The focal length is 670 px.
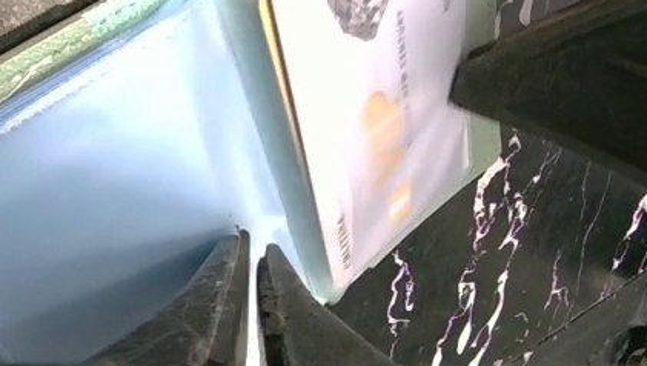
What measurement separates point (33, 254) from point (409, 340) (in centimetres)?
14.7

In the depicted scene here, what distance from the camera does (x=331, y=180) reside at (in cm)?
15.9

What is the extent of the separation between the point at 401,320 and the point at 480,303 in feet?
0.15

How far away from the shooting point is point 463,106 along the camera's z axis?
0.568 ft

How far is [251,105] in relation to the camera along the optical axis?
0.452 ft

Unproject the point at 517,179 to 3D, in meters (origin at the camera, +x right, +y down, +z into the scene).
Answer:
(0.066, -0.001, 0.235)

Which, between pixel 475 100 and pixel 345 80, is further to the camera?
pixel 475 100

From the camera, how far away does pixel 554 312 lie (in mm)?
310

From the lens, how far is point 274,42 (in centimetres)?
13.3

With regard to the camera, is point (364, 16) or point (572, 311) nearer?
point (364, 16)

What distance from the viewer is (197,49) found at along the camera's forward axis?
124 mm

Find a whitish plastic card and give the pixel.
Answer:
(372, 88)

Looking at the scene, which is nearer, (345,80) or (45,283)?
(45,283)

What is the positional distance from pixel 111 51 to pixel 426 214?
11.2 centimetres

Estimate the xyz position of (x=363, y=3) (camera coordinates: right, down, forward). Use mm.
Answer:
(8, -39, 144)

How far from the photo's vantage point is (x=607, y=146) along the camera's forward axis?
0.527 feet

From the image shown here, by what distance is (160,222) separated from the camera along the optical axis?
132mm
